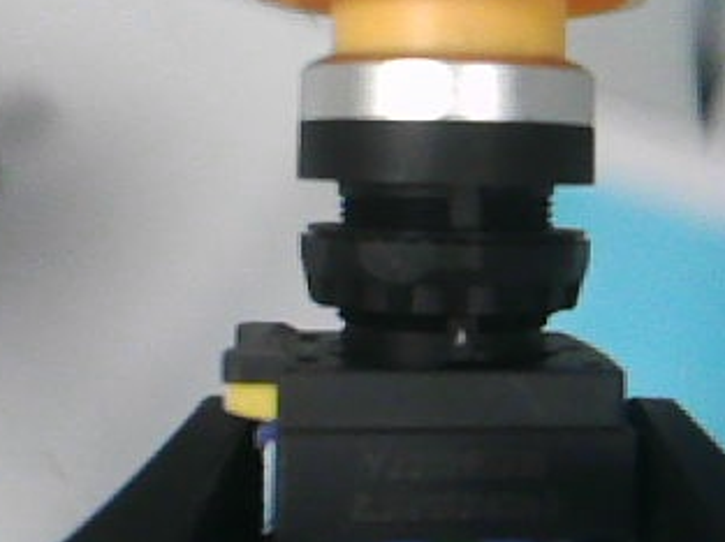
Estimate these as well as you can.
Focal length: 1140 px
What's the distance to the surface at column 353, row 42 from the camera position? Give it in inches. Roughly 4.1 inches.
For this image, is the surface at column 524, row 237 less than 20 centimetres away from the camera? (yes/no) Yes
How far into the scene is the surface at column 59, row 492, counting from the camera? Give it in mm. Maybe 431 millimetres.
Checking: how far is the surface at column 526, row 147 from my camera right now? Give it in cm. The surface at column 526, row 147 sits about 10.1 centimetres away.
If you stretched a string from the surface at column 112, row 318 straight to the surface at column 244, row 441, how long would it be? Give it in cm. roughly 37.7 centimetres
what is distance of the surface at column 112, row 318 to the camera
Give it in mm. About 470 millimetres.
